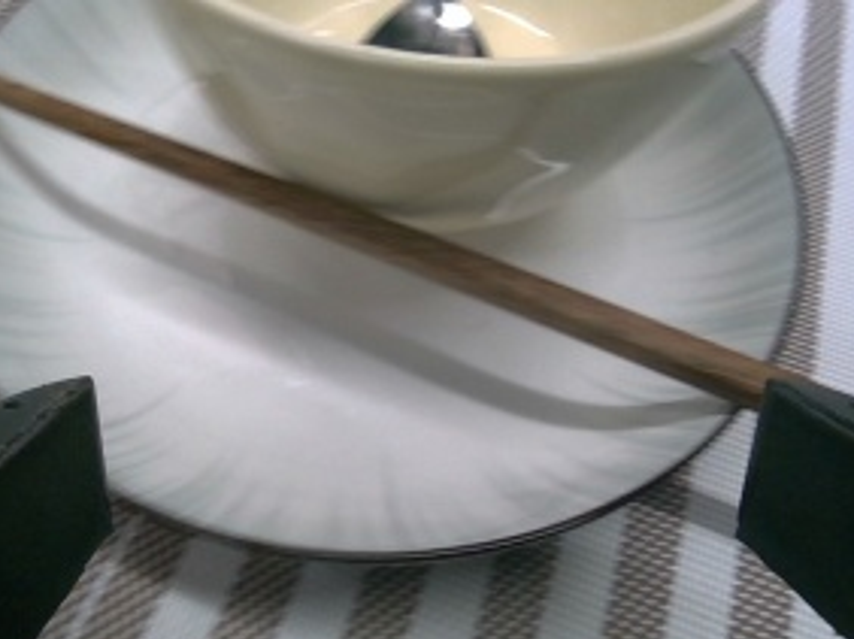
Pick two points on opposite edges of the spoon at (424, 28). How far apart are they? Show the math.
Real size ~ 2.1 cm
Edges: (380, 28), (473, 28)
Apparent size = 473 - 380 = 93 px
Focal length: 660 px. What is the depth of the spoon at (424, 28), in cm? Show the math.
Distance from the camera = focal length * real size / apparent size = 660 * 2.1 / 93 = 14.9 cm
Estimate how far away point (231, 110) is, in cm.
11.6
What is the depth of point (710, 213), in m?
0.148
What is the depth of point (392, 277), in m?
0.150
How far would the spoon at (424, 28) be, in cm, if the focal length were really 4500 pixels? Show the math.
Distance from the camera = focal length * real size / apparent size = 4500 * 2.1 / 93 = 101.6 cm
